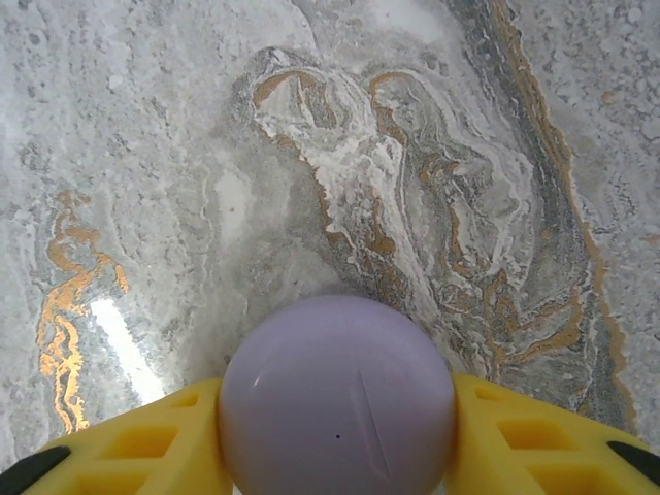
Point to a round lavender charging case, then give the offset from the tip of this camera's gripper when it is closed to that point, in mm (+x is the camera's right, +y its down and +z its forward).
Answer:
(338,398), offset (0, -6, -15)

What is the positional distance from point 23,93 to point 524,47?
0.119 metres

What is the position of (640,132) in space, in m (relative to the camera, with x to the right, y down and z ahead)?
(0.074, -0.028, 0.096)

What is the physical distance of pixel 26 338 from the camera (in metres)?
0.095

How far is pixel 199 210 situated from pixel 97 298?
0.105ft

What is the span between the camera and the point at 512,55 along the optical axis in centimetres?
9.5

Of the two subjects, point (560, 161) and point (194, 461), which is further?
point (560, 161)

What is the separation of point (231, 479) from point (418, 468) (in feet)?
0.132

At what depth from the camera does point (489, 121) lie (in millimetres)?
95

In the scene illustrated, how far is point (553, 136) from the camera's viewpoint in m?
0.096

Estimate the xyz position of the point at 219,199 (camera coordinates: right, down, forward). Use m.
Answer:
(-0.027, -0.011, 0.095)

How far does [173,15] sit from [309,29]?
0.032 metres

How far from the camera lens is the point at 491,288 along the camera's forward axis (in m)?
0.096

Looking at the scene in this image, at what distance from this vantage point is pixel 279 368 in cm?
8.0

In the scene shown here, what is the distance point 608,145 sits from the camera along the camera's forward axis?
96 millimetres

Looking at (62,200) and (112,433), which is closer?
(112,433)

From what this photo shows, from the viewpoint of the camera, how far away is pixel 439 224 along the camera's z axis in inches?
3.76

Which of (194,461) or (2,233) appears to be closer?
(194,461)
